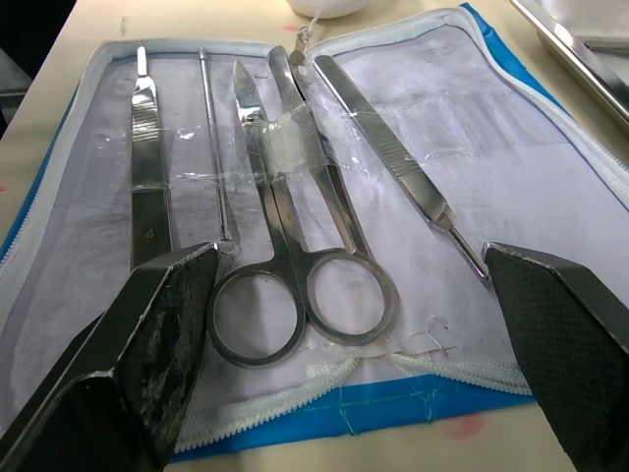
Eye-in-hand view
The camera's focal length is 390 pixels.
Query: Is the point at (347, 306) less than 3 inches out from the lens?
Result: no
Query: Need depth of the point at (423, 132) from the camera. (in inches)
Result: 5.1 inches
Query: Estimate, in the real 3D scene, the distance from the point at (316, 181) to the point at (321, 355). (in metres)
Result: 0.052 metres
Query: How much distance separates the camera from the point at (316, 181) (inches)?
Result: 4.6 inches
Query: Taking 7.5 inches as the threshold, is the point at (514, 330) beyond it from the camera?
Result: no
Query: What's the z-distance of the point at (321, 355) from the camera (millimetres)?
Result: 87 millimetres
